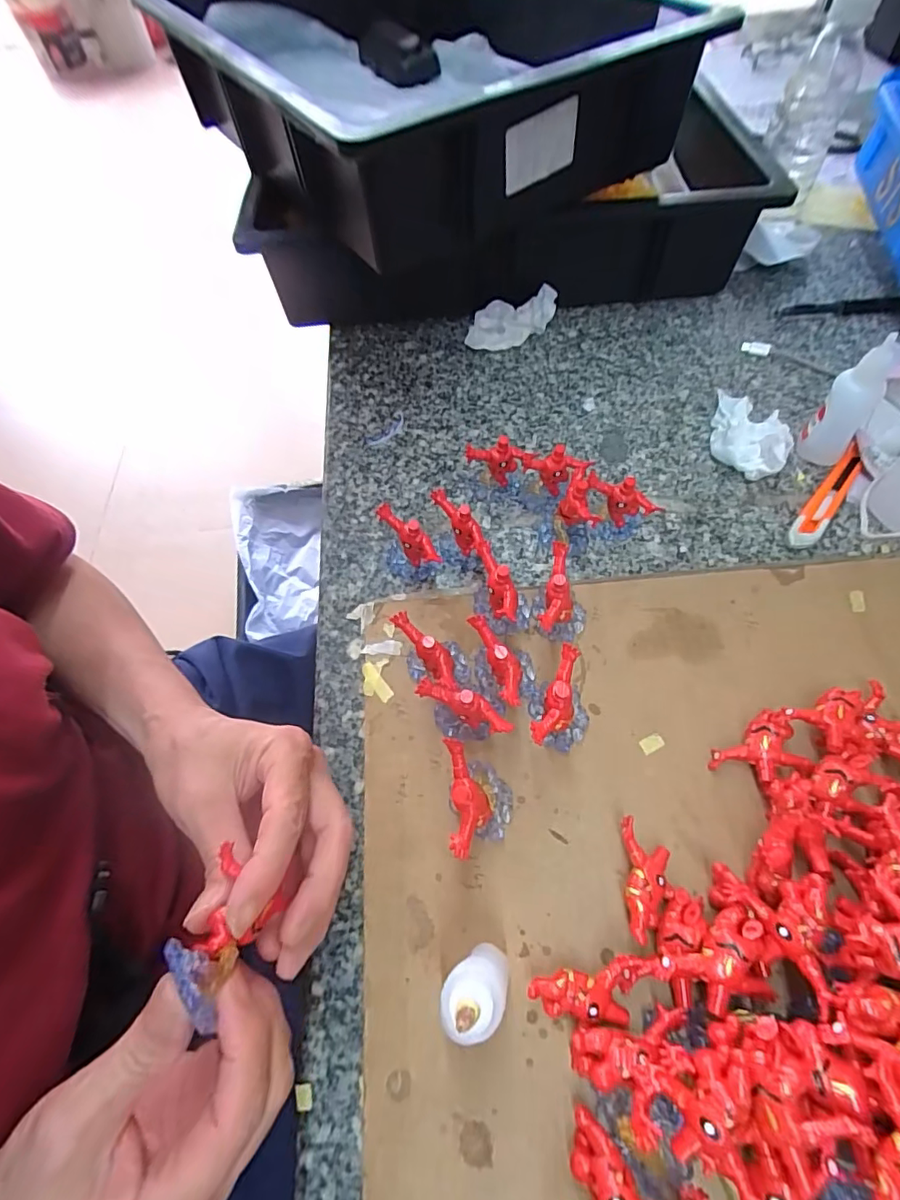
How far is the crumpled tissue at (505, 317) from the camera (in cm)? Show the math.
Endpoints: (465, 338), (556, 308)
Physical span ≈ 8.6 cm
Span in pixels = sqrt((556 - 465)^2 + (338 - 308)^2) = 96 px
Focal length ≈ 530 px
Distance = focal length * physical span / span in pixels = 530 * 8.6 / 96 = 47.5 cm
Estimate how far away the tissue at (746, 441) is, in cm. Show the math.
Endpoints: (710, 420), (789, 456)
Physical span ≈ 6.4 cm
Span in pixels = sqrt((789 - 710)^2 + (456 - 420)^2) = 87 px
Distance = focal length * physical span / span in pixels = 530 * 6.4 / 87 = 39.0 cm
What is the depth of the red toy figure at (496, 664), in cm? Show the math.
Endpoints: (478, 614), (518, 707)
Physical span ≈ 5.3 cm
Span in pixels = sqrt((518 - 478)^2 + (707 - 614)^2) = 101 px
Distance = focal length * physical span / span in pixels = 530 * 5.3 / 101 = 27.8 cm
